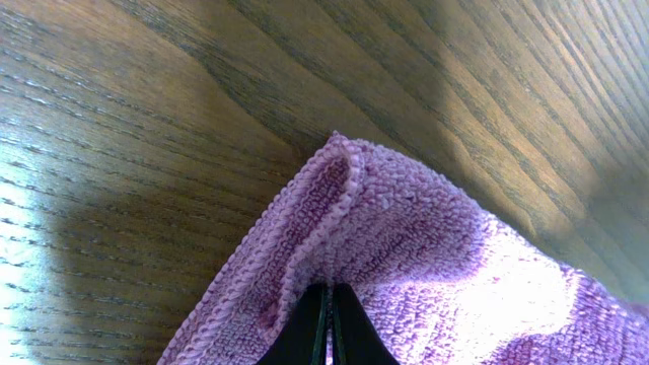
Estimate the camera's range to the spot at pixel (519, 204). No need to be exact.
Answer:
15 cm
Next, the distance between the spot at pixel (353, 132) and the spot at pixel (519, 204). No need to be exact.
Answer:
10 cm
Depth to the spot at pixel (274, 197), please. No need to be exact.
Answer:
9 cm
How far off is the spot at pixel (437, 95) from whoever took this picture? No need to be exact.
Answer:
11 cm
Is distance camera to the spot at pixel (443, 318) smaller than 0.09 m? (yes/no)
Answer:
no
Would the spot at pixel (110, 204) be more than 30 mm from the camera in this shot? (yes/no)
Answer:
yes
